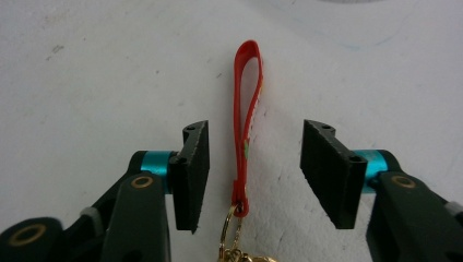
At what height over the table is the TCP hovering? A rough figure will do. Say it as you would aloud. Thirty-three millimetres.
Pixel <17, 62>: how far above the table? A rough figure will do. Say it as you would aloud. Zero millimetres.
